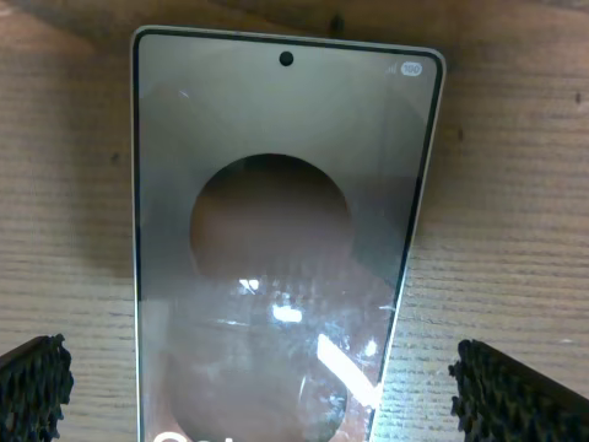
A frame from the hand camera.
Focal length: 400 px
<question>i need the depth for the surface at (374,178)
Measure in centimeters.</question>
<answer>About 10.8 cm.</answer>
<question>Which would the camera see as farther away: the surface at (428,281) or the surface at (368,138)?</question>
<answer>The surface at (428,281).</answer>
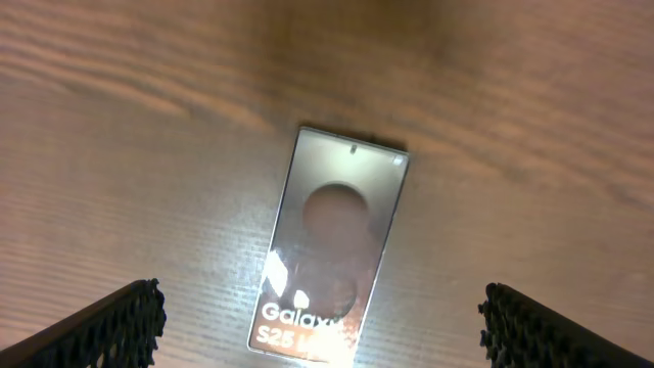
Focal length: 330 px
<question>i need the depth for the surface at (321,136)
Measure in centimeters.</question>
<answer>About 21.5 cm.</answer>
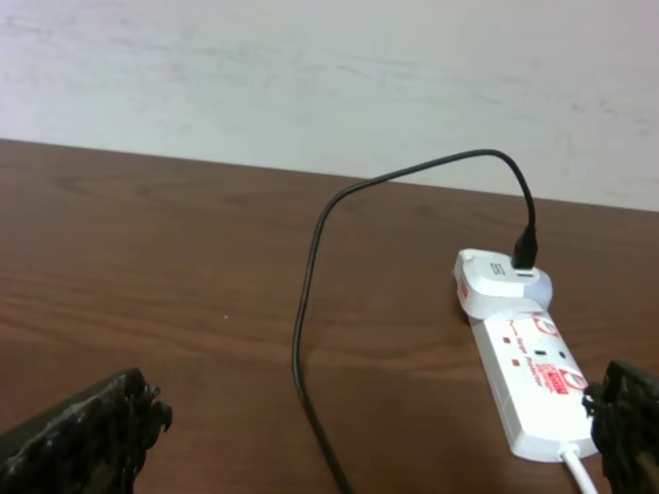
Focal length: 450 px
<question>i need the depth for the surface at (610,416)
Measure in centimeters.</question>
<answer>About 8.4 cm.</answer>
